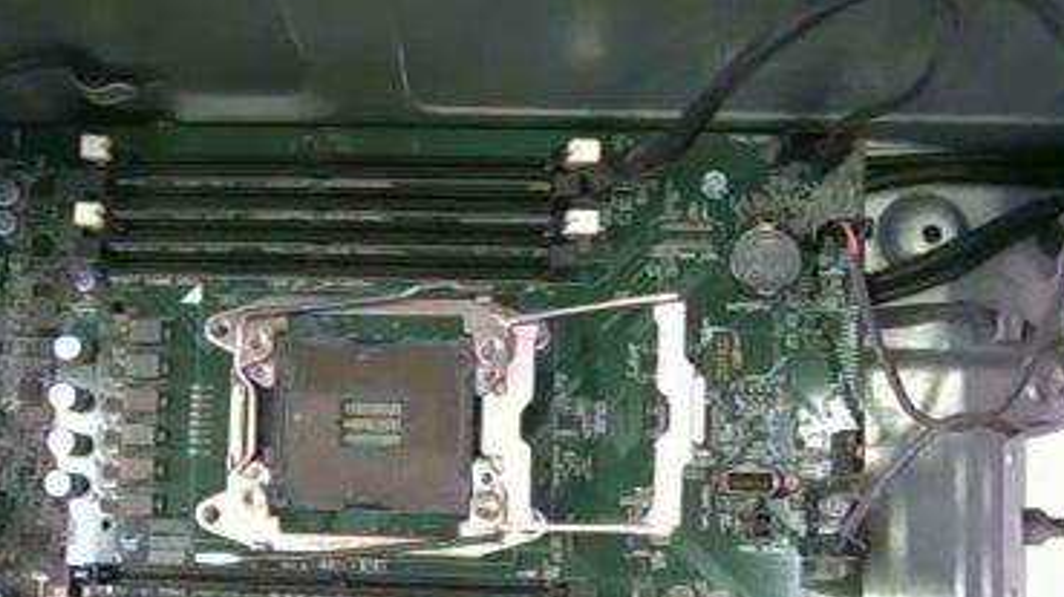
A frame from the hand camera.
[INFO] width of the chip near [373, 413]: 5.8 cm
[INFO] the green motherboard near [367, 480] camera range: 33.1 cm
